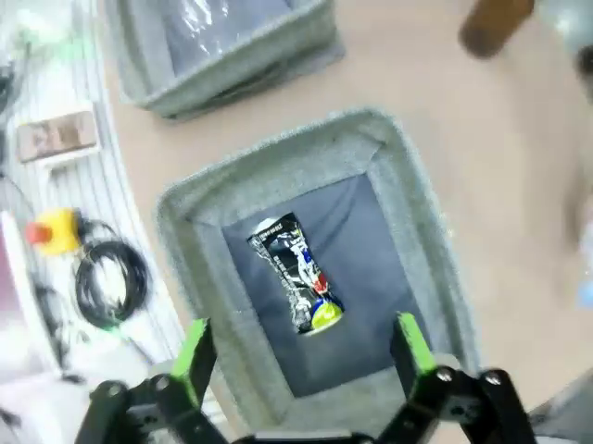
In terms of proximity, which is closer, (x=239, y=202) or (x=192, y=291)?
(x=192, y=291)

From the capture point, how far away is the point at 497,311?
318mm

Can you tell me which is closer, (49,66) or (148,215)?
(148,215)

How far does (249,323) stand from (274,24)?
0.945ft

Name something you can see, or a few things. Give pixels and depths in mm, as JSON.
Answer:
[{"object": "crushed silver can", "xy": [296, 284], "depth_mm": 295}, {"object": "fabric walls", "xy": [279, 163], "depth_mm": 324}]

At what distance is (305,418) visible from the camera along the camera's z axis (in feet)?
1.07

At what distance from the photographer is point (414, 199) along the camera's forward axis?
287 millimetres

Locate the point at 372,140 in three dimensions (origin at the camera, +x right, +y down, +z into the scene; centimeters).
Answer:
(7.2, -8.4, 30.7)

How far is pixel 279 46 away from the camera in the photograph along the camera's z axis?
0.27 meters

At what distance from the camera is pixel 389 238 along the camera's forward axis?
325mm

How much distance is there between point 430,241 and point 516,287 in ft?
0.46

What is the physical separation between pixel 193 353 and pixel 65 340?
1.958 ft

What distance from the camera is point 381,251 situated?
32.6cm

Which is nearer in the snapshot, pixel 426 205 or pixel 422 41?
pixel 426 205

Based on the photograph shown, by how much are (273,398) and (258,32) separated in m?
0.36

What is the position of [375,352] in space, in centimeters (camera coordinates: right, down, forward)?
(8.3, 13.1, 32.7)

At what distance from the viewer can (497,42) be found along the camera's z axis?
0.27m

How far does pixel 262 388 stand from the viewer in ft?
1.09
